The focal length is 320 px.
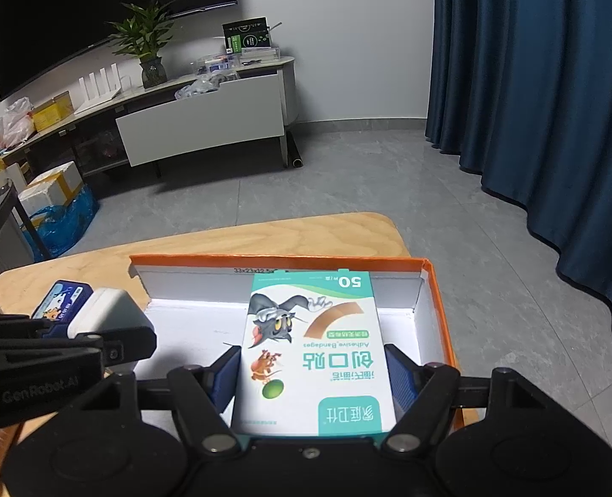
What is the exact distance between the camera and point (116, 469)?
0.039 meters

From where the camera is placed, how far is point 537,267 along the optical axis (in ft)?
2.465

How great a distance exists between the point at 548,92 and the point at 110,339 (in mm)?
1147

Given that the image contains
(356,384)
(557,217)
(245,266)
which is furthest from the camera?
(557,217)

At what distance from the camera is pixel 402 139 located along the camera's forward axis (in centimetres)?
146.5

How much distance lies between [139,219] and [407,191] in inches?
39.17

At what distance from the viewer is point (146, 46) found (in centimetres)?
93.5

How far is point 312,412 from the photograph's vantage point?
10.5cm

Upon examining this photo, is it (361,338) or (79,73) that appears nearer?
(361,338)

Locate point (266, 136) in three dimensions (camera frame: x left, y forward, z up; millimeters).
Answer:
(140, 1065, 397)

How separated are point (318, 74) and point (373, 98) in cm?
30.0

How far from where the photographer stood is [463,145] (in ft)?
3.843

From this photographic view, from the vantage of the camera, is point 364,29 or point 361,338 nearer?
point 361,338

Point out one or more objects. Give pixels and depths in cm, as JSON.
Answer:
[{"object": "charger", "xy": [106, 313], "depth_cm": 13.5}, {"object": "orange box", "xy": [266, 259], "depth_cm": 21.0}]

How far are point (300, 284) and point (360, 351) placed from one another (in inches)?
1.90

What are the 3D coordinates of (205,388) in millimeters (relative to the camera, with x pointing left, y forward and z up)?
(33, 91, -44)

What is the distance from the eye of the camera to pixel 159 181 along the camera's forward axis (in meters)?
1.293

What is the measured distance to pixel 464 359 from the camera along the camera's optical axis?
571 millimetres
